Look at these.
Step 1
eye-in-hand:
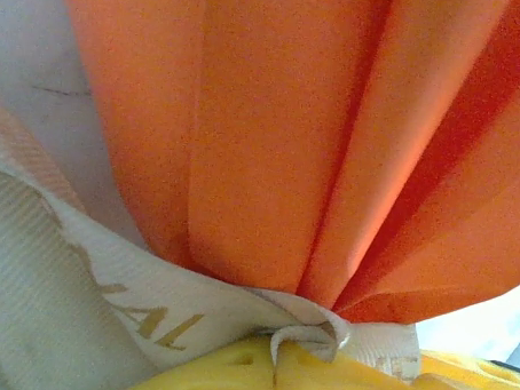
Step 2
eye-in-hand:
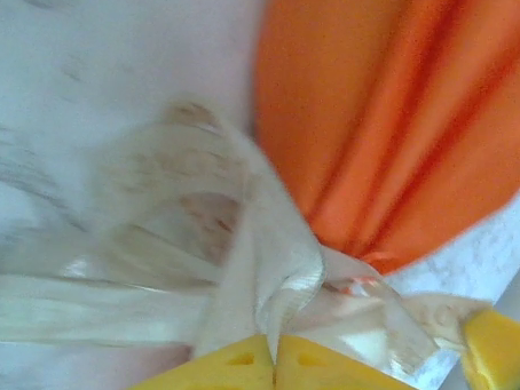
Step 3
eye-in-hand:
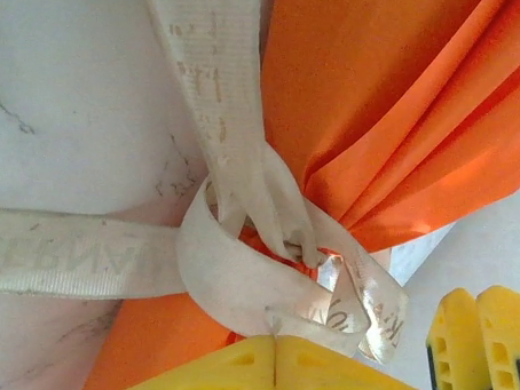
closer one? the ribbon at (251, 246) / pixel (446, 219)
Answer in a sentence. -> Pretty sure it's the ribbon at (251, 246).
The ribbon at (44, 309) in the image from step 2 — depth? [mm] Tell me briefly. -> 153 millimetres, roughly.
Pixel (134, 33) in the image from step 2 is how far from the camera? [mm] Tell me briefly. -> 134 millimetres or so.
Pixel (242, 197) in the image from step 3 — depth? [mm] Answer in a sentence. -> It's about 104 millimetres away.
